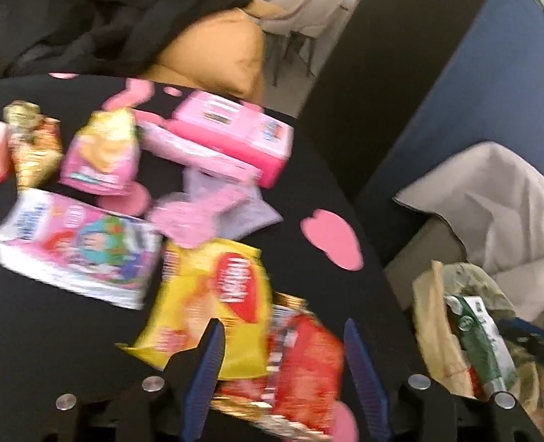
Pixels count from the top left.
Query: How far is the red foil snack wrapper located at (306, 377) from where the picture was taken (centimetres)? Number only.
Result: 15.7
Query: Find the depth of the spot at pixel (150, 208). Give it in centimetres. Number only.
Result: 22.6
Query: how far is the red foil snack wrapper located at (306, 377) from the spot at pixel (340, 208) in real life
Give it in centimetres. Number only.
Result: 21.5
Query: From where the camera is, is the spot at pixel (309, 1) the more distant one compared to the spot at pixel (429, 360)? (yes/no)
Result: yes
